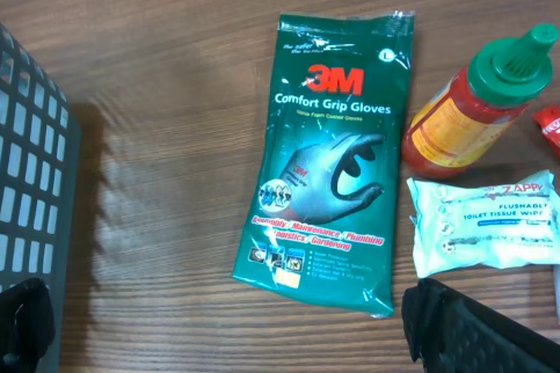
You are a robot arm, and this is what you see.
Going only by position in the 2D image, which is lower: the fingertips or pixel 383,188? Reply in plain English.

In the 2D image, the fingertips appear lower than pixel 383,188.

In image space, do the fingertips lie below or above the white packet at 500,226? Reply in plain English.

The fingertips appear below the white packet at 500,226 in the picture.

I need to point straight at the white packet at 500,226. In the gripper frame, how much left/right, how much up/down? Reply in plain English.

The alignment correction needed for the white packet at 500,226 in the tool frame is 21.2 cm to the right and 10.2 cm down.

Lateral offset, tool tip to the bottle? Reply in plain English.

The left/right displacement of the bottle relative to the tool tip is 15.5 cm to the right.

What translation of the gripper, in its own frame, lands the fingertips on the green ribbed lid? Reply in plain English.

Seen from the gripper's frame, the fingertips reach the green ribbed lid by moving 15.7 cm to the right, 2.7 cm up and 14.4 cm forward.

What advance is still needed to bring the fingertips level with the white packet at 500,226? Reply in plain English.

The axial distance from the jaws to the white packet at 500,226 is 17.5 cm.

